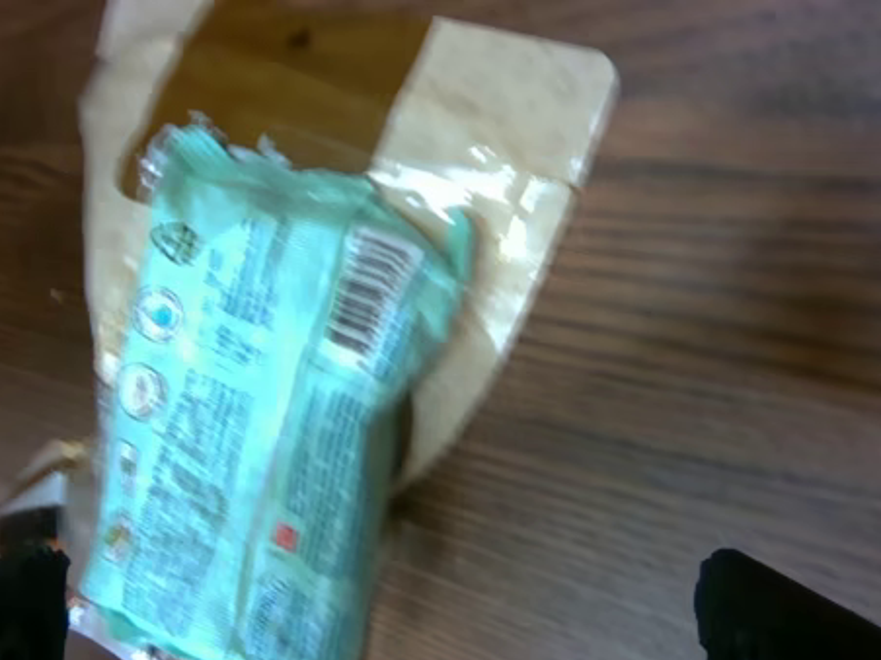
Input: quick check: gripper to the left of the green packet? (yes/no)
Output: No.
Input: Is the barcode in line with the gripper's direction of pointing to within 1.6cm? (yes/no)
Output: No.
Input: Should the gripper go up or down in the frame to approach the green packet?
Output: Up.
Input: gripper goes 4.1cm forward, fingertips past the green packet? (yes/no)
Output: No.
